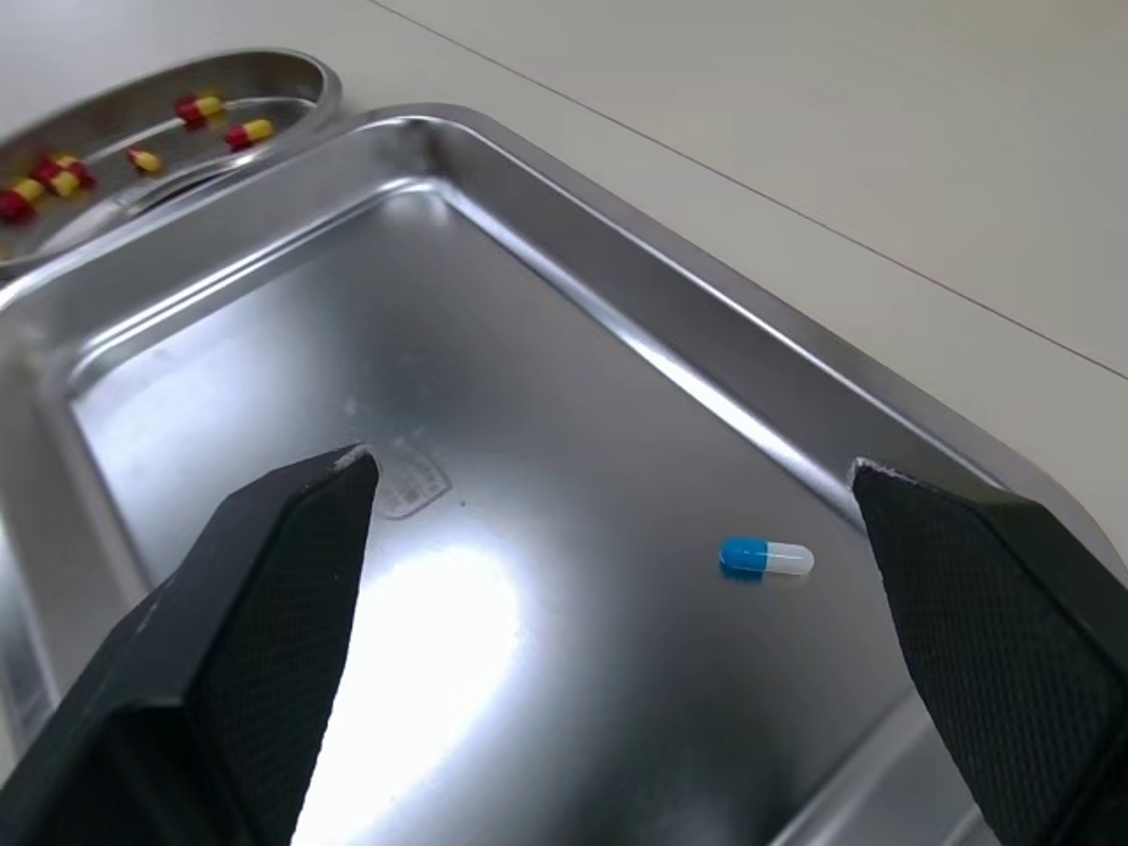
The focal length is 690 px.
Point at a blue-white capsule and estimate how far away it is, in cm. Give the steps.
Location: (746, 556)
Edges: (719, 557), (811, 557)
Apparent span = 811 - 719 = 92 px
True span ≈ 2.4 cm
Depth = focal length · true span / apparent span = 690 · 2.4 / 92 = 18.0 cm
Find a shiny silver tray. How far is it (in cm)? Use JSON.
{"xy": [628, 383], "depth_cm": 21.5}
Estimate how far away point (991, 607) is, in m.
0.069
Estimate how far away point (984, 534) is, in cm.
7.1
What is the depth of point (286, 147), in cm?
26.9
